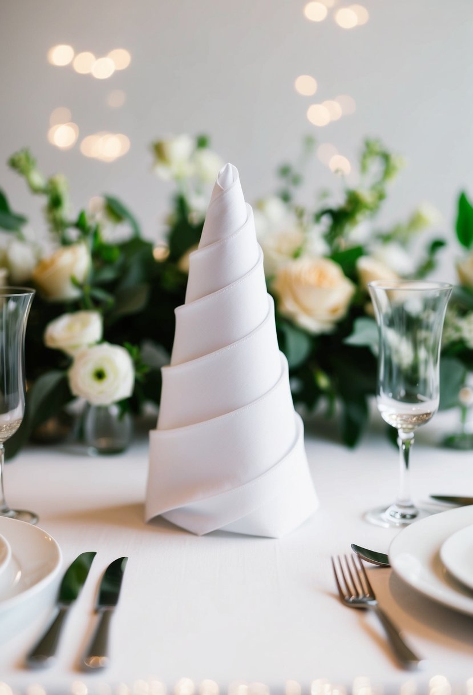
the wine glass seen at (406, 374) camera distance (mm): 821
closer one (the spiral folded napkin seen at (229, 395), the dinner knife seen at (64, 605)): dinner knife
the point at (231, 456) distance from viewpoint (mm): 774
camera-nearest of the silver fork seen at (366, 598) and the glass vase seen at (106, 428): silver fork
